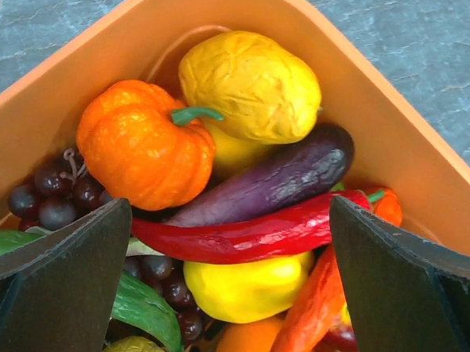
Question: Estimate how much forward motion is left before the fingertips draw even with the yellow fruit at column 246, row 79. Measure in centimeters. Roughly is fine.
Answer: 8 cm

